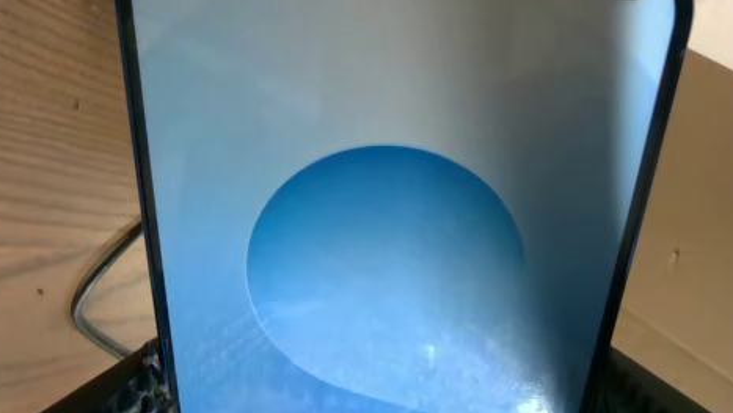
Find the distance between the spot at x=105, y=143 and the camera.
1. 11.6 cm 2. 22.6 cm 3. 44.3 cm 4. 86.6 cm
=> 2
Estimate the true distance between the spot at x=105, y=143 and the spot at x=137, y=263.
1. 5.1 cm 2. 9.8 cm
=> 2
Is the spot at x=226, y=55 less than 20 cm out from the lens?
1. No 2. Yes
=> 2
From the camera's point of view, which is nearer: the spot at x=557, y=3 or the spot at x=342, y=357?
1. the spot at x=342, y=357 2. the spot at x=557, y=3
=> 2
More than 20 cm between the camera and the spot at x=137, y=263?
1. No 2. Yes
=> 2
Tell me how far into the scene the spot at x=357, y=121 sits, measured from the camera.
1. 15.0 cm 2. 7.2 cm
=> 2
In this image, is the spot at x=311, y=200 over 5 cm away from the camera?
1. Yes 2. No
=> 1
